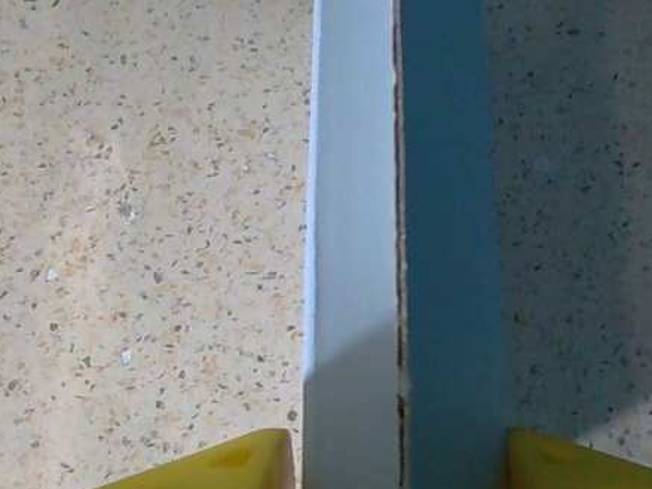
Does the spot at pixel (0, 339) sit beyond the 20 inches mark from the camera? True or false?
False.
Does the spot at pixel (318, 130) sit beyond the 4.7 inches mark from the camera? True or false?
False.
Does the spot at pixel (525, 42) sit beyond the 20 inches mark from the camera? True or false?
False.
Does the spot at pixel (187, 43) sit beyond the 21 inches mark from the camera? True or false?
False.
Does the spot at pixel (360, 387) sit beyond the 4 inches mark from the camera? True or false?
False.
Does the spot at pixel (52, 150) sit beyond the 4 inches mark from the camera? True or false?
True.
